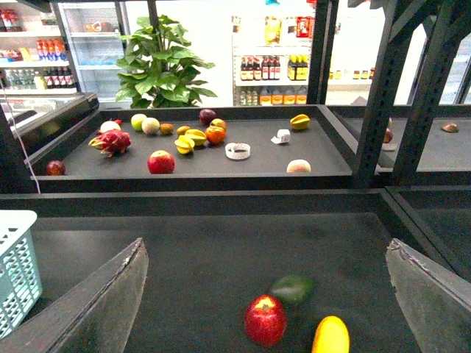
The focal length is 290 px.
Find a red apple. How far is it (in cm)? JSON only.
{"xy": [160, 162], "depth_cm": 104.6}
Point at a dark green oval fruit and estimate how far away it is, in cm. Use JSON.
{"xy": [293, 288], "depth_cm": 56.8}
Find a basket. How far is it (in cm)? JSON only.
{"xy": [20, 282], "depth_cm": 53.3}
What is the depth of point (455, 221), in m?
0.80
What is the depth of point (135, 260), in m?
0.09
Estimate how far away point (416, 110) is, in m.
0.76
